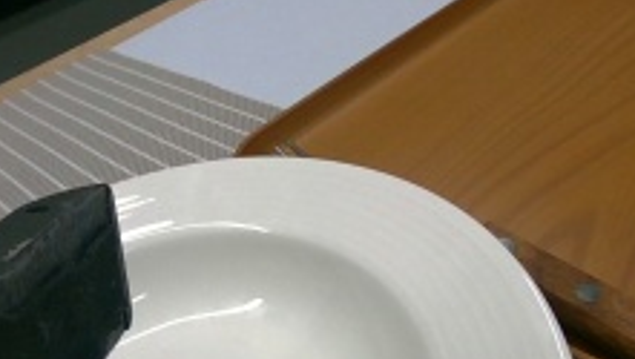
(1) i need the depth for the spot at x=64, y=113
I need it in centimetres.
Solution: 38.0 centimetres
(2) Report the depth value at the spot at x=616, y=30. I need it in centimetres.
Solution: 29.7 centimetres
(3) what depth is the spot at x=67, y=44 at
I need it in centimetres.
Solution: 182.0 centimetres
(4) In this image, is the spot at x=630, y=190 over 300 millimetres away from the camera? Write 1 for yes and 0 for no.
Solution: 0
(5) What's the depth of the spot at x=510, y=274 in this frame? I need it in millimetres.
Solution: 147 millimetres
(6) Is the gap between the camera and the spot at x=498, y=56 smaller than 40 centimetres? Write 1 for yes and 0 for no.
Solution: 1
